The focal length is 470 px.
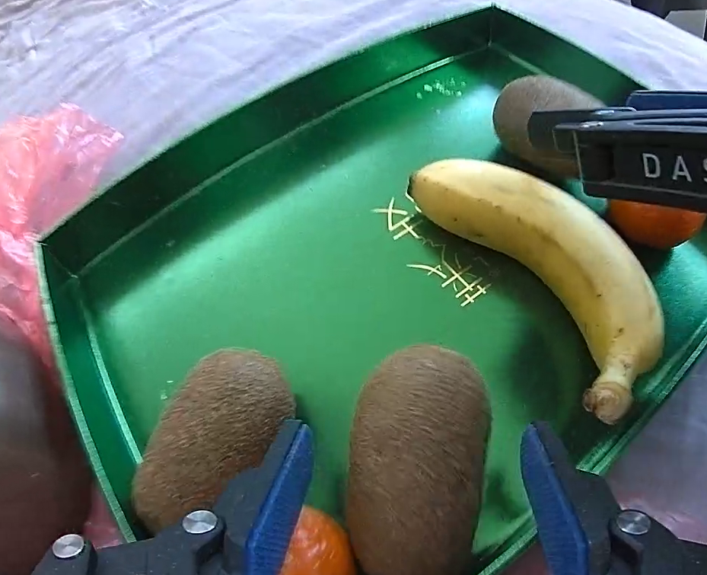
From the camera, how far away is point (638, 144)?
3.48 inches

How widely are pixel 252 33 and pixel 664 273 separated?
323mm

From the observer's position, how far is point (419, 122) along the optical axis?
23.2 centimetres

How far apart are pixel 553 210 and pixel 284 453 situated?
4.73 inches

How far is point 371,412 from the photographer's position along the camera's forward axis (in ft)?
0.408

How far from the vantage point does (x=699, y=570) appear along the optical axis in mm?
54

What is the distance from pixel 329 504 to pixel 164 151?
0.562 ft

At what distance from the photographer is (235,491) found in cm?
9.0

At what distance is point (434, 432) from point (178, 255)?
0.146 meters

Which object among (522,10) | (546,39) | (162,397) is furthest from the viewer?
(522,10)

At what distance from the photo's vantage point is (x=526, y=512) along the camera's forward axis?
0.125m

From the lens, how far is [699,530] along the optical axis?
102mm

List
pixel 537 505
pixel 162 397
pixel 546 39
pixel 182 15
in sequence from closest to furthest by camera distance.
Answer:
pixel 537 505, pixel 162 397, pixel 546 39, pixel 182 15

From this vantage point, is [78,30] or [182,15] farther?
[78,30]

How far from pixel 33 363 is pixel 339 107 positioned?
0.652 ft

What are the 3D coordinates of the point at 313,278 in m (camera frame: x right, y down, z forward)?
(-0.016, -0.004, 0.188)

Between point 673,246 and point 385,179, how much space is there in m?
0.132

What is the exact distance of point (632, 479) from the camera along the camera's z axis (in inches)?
4.71

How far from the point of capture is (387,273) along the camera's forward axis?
0.184m

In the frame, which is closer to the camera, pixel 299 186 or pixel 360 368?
pixel 360 368

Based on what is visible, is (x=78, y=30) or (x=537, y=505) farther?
(x=78, y=30)

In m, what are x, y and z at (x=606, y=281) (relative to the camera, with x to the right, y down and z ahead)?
(0.082, -0.003, 0.137)

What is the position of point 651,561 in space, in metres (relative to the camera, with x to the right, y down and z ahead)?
(0.048, 0.045, 0.056)
